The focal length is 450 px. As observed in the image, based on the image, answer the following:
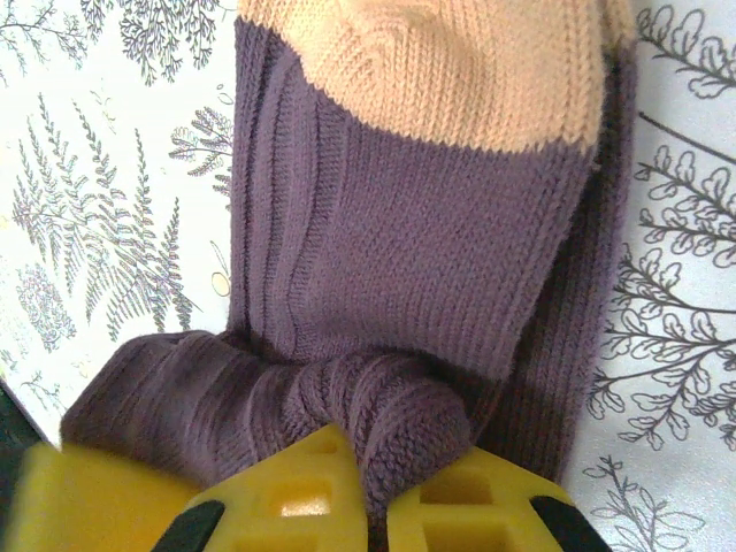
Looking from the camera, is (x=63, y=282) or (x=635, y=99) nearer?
(x=635, y=99)

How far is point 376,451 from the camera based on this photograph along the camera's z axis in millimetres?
67

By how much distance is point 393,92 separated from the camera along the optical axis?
7.5 cm

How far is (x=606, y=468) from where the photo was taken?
8.2cm

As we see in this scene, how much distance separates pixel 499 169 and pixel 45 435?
36.1cm

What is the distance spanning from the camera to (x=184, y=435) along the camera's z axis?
106mm

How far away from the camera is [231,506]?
6.1cm

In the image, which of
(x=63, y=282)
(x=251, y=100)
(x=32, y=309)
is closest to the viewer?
(x=251, y=100)

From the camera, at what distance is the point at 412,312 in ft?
0.266

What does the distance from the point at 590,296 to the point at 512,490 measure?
0.105 ft

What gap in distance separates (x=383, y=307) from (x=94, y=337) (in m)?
0.184

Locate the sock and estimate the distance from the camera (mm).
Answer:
[403,230], 81 mm

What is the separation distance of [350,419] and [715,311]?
0.060m

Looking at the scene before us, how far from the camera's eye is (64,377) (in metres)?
0.252

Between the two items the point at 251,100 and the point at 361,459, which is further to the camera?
the point at 251,100

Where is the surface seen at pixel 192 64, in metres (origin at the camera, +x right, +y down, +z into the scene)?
(-0.049, -0.057, 0.121)

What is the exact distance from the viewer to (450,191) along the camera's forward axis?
75 millimetres

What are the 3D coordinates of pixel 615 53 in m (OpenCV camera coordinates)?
(0.034, -0.031, 0.062)
